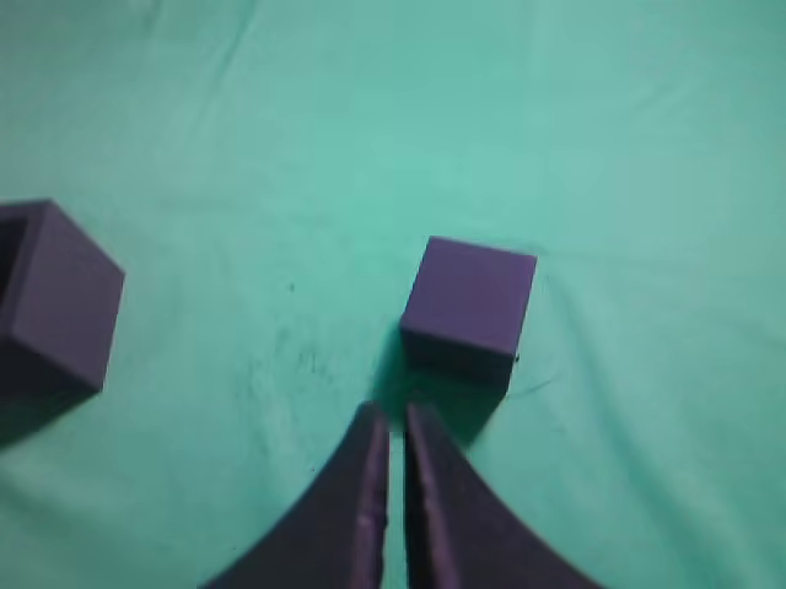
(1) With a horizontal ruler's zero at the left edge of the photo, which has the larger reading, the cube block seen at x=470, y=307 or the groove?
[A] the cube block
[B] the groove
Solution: [A] the cube block
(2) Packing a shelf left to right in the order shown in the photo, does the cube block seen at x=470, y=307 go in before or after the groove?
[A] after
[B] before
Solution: [A] after
